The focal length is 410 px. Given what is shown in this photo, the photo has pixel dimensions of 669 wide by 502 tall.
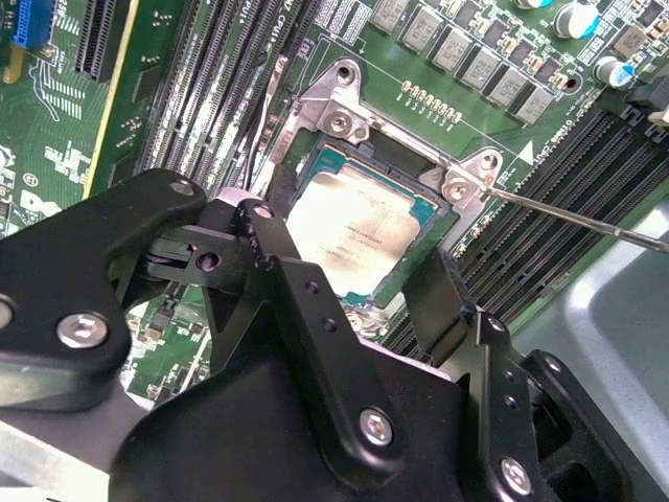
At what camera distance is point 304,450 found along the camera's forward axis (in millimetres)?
62

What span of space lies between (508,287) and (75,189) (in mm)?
172

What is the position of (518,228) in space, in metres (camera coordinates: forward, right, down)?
(0.155, 0.070, -0.008)

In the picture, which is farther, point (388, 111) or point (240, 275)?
point (388, 111)

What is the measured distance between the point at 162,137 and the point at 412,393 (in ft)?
0.373

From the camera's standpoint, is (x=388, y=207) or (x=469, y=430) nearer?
(x=469, y=430)

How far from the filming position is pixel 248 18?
12.0 cm

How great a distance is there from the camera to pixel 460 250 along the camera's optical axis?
0.526 feet

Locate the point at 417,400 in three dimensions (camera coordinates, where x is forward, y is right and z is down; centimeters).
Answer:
(8.1, 1.7, 3.0)

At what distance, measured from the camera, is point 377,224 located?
0.147 metres

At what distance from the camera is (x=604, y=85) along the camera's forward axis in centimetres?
12.7

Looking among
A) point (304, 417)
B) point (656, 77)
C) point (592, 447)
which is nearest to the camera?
point (304, 417)

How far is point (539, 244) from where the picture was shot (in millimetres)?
157

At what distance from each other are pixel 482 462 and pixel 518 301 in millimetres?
117

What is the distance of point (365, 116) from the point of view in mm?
132

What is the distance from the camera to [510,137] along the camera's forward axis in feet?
0.448

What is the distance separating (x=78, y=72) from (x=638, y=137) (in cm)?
17.4

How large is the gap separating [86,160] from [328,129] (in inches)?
3.49

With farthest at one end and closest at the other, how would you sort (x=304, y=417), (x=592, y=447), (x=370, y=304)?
(x=370, y=304), (x=592, y=447), (x=304, y=417)

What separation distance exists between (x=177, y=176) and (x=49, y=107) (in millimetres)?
67

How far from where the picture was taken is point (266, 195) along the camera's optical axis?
5.88 inches

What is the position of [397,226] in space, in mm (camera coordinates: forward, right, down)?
(147, 23, -8)

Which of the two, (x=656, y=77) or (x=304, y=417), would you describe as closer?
(x=304, y=417)
